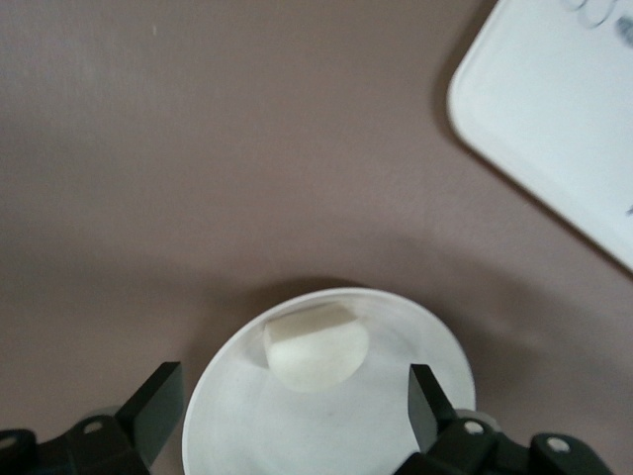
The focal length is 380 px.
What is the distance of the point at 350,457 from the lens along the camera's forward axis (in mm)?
281

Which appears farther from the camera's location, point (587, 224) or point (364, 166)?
point (587, 224)

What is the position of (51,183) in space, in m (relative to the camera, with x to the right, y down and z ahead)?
(-0.151, -0.033, 0.214)

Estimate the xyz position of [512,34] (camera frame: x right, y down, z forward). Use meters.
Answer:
(0.129, -0.139, 0.254)

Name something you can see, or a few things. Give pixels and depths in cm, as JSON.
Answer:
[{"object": "bun", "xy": [316, 344], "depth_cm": 25.7}, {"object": "plate", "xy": [237, 416], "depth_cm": 25.6}]

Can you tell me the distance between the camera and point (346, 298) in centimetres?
25.7

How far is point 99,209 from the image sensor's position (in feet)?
0.73

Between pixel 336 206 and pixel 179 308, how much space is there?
0.391 ft

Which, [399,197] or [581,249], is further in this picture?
[581,249]

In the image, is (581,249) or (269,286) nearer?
(269,286)

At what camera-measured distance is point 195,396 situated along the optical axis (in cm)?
24.2

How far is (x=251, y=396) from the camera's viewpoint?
0.842ft

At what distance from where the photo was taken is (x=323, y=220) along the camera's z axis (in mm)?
252

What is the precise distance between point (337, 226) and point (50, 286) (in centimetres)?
17.6

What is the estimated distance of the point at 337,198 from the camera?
25.1 cm

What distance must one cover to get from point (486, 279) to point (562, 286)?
0.230ft

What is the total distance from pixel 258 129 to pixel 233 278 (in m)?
0.10

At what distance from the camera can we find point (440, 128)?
0.850 feet
